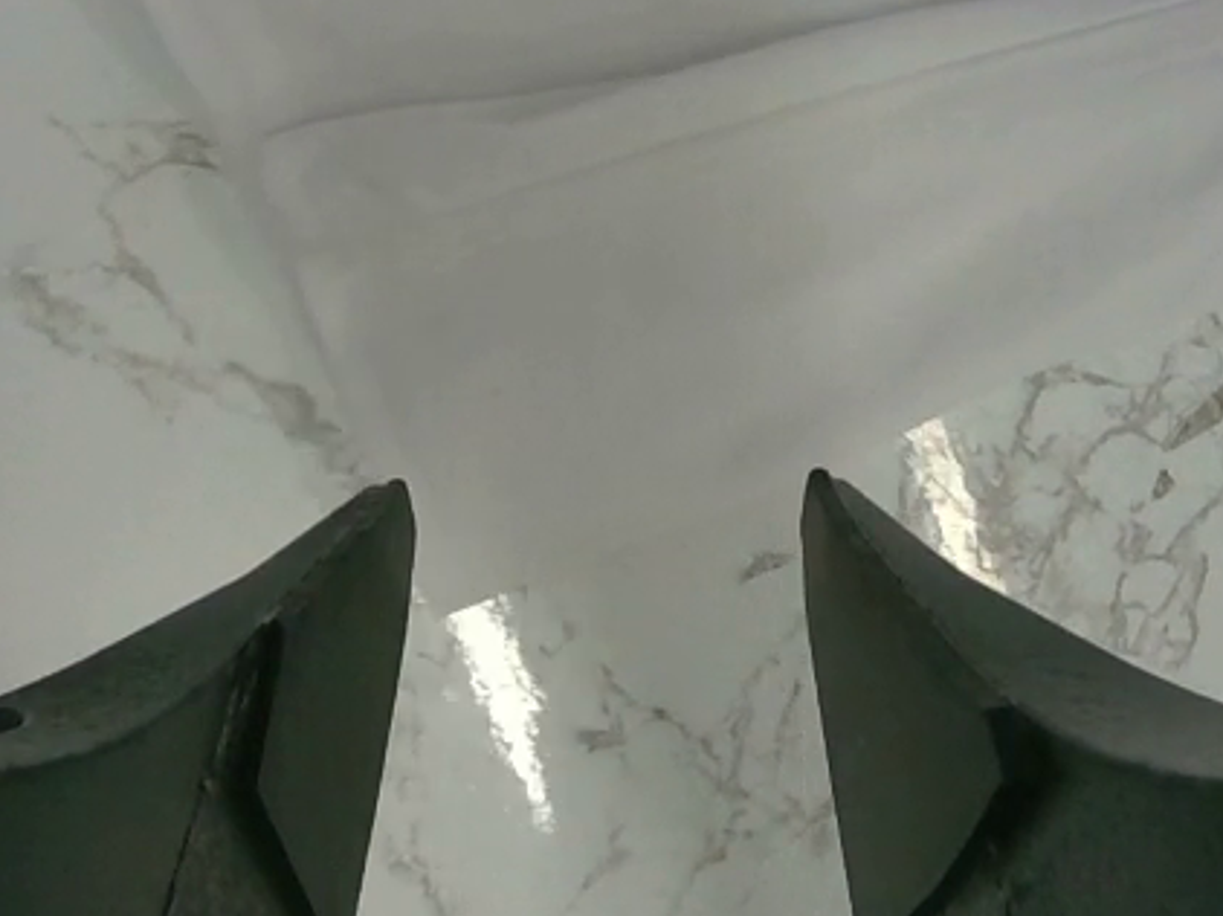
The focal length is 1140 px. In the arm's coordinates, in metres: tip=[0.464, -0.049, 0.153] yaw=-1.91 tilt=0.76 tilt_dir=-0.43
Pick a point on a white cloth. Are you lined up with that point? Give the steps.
White cloth: at (618, 288)
Where the gripper would land if lowered vertically: (559, 374)
Gap right in the image ≈ 0.015 m
Gap up in the image ≈ 0.021 m
Image right, in the arm's axes = (cos(yaw), sin(yaw)) = (cos(-1.91), sin(-1.91)) = (-0.333, -0.943)
Image up, in the arm's axes = (-sin(yaw), cos(yaw)) = (0.943, -0.333)
Move = gap right × image right + gap up × image up = 0.015 × (-0.333, -0.943) + 0.021 × (0.943, -0.333) = (0.015, -0.021) m
Target = tip + move = (0.464, -0.049) + (0.015, -0.021) = (0.479, -0.070) m
Distance to move = √(0.015² + (-0.021)²) = 0.026 m
Lined up (within 0.02 m)? 0.026 ≥ 0.02, so no
